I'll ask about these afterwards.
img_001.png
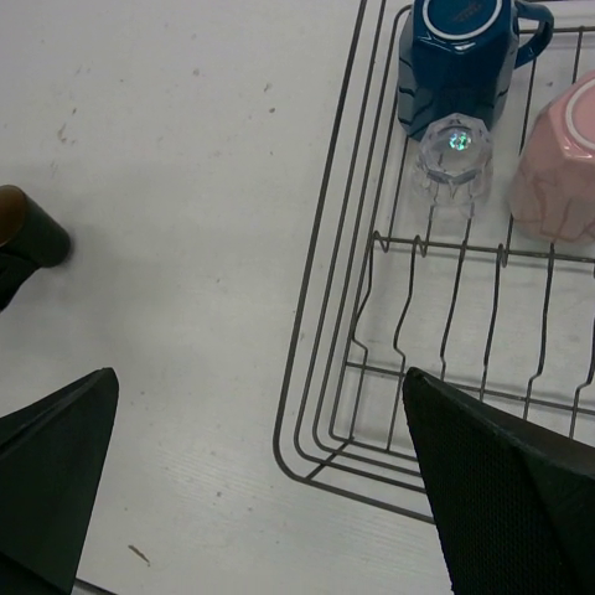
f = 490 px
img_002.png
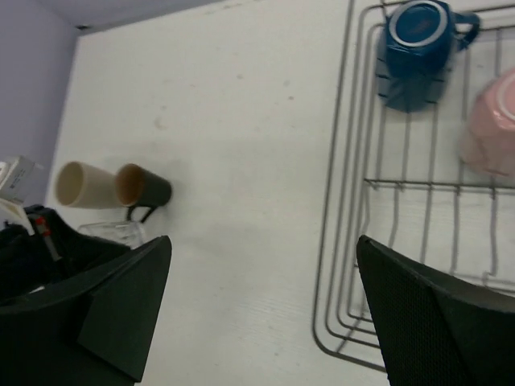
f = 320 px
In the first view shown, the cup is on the right.
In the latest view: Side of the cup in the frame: right.
